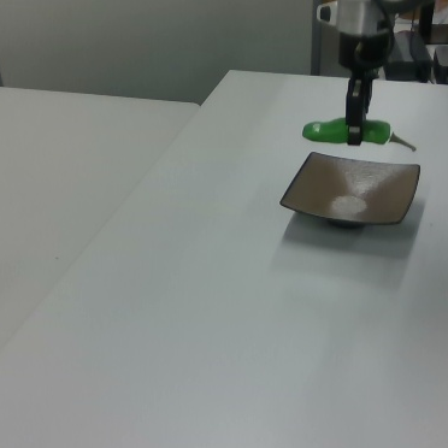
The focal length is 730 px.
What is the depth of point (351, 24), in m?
1.100
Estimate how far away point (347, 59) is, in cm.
113.7
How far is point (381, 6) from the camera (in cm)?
99.1
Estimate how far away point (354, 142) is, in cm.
120.6
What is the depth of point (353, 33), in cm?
110.4
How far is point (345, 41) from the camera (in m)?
1.129
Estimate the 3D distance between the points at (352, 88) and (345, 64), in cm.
3.9
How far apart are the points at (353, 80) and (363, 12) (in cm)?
10.4
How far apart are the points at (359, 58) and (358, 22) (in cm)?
5.6
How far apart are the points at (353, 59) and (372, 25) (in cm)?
5.9
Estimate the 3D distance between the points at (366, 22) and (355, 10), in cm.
2.4
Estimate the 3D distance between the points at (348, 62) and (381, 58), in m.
0.049
